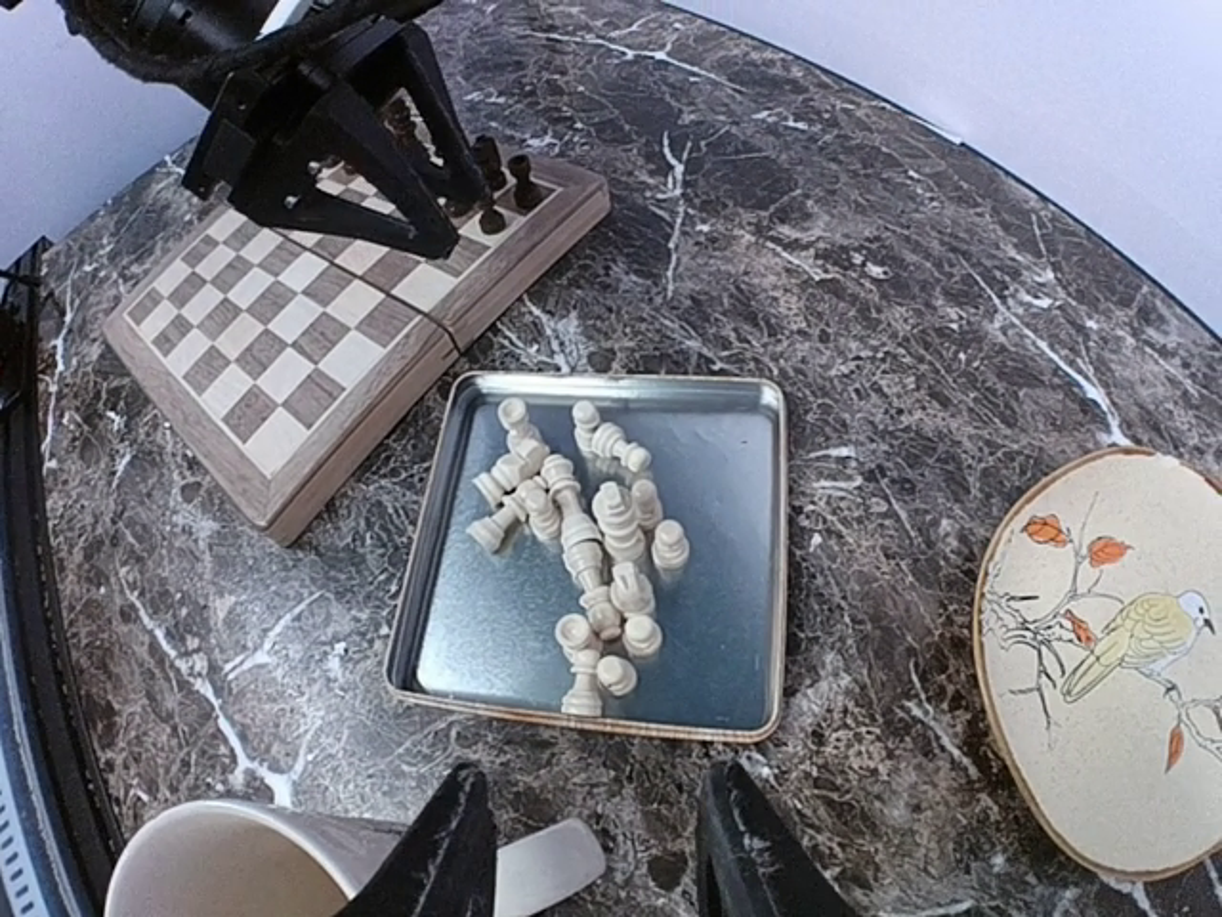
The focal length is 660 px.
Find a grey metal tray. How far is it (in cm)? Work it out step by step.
Pixel: (472, 644)
Edges: (417, 536), (786, 564)
Apparent size = √((786 - 417)² + (564 - 536)²) = 370 px
Physical size ≈ 17.1 cm
Distance = focal length × physical size / apparent size = 660 × 17.1 / 370 = 30.5 cm
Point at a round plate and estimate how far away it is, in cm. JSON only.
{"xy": [1096, 621], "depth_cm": 23.0}
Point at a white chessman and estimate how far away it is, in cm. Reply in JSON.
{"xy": [583, 702], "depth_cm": 24.1}
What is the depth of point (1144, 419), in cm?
28.1
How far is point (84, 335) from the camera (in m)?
0.447
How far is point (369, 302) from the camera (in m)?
0.358
